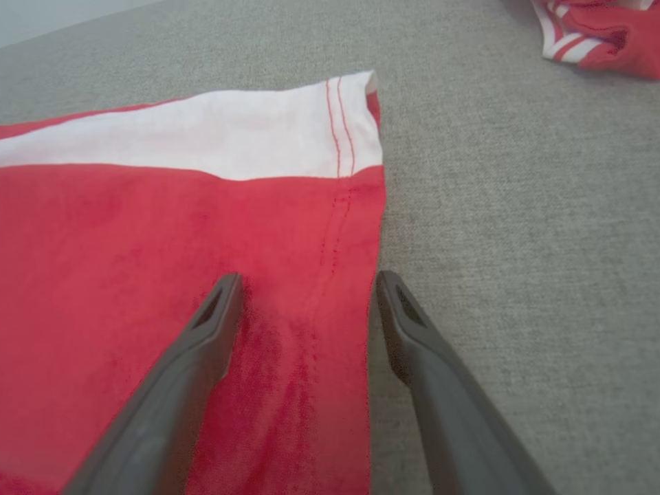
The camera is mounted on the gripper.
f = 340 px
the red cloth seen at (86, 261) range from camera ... 12.6 centimeters
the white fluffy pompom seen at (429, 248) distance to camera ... white fluffy pompom not found
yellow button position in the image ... yellow button not visible
